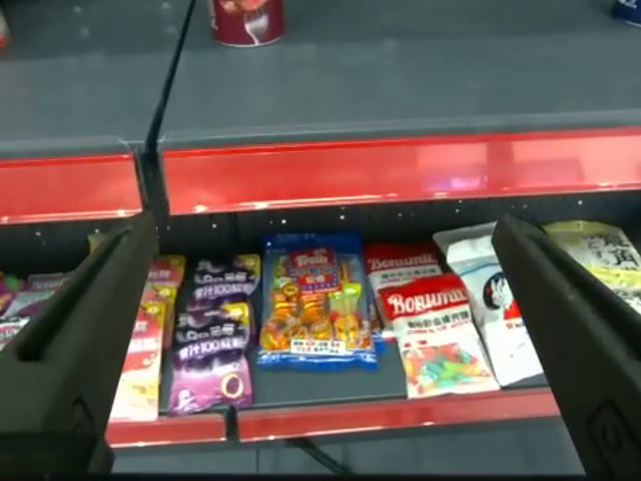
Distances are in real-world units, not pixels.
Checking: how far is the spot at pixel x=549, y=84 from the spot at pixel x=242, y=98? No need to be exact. 22 centimetres.
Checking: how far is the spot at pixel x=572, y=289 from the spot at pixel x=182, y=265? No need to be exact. 66 centimetres.
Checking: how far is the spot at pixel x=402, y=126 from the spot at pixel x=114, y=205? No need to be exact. 19 centimetres.
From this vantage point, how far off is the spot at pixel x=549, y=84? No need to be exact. 32 centimetres.
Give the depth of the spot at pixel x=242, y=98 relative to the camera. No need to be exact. 31 centimetres.
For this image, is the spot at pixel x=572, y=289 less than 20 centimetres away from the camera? Yes.
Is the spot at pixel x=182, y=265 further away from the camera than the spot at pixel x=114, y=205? Yes.
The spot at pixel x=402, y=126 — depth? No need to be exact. 28 centimetres.
